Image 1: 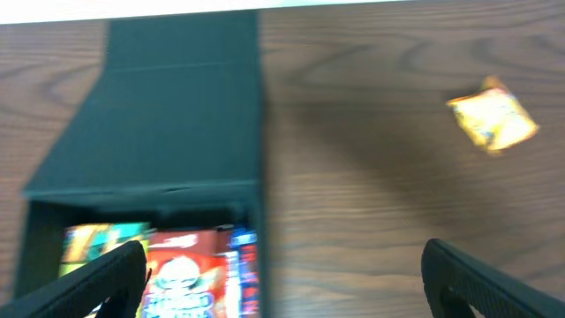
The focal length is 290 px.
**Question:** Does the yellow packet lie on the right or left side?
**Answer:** right

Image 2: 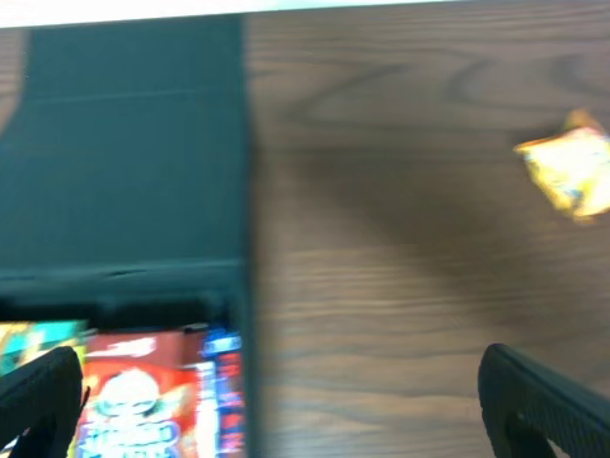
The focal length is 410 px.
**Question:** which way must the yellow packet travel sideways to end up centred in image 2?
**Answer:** left

